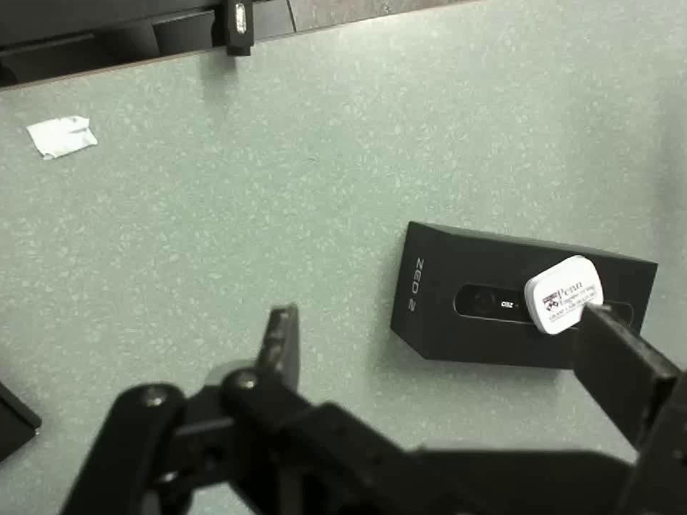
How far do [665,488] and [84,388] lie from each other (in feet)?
1.42

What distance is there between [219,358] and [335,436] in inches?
14.70

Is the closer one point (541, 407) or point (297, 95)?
point (297, 95)

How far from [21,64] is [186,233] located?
17.3 cm

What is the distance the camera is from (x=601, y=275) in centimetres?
44.1

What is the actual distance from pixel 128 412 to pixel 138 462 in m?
0.02

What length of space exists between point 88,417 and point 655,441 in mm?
435

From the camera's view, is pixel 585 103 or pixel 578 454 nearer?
pixel 578 454

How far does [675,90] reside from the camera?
51.4 centimetres

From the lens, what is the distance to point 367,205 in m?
0.45

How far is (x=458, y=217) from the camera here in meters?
0.48

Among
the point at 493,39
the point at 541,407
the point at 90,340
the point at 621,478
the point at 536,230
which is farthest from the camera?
the point at 541,407

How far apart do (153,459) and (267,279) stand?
354 mm

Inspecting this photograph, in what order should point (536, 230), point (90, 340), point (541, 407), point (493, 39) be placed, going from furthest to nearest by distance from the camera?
point (541, 407)
point (536, 230)
point (493, 39)
point (90, 340)

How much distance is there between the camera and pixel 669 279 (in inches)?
21.96

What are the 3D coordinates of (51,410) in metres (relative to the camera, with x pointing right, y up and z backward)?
(-0.233, -0.122, -0.415)

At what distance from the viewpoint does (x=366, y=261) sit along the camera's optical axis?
46.2 centimetres

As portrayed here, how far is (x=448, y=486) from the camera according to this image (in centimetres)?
7.6

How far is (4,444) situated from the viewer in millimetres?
390

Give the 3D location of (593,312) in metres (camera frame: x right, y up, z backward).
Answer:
(0.071, -0.016, -0.150)

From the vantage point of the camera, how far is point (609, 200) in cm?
51.8

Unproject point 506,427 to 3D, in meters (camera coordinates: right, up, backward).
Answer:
(0.165, -0.172, -0.536)

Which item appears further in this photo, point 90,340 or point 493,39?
point 493,39
